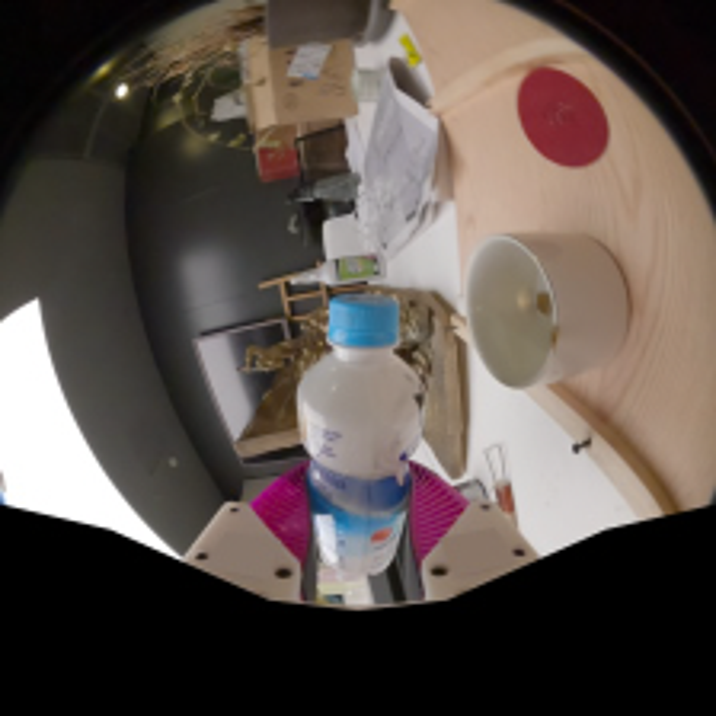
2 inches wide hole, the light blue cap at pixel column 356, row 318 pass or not Yes.
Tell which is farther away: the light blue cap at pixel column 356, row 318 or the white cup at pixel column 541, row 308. The white cup.
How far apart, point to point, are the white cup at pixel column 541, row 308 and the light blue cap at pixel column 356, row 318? Approx. 16.0 centimeters.
